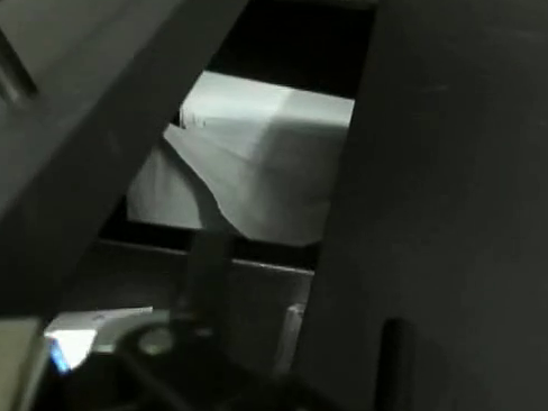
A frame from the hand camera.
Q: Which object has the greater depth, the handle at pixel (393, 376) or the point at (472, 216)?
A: The point at (472, 216).
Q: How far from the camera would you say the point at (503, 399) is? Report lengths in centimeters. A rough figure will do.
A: 29 centimeters.
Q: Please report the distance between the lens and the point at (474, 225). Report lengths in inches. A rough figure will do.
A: 15 inches.
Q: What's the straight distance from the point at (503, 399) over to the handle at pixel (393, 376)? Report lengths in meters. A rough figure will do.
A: 0.04 meters.
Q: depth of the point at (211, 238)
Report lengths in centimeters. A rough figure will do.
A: 15 centimeters.
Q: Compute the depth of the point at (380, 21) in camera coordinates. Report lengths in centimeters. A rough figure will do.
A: 64 centimeters.
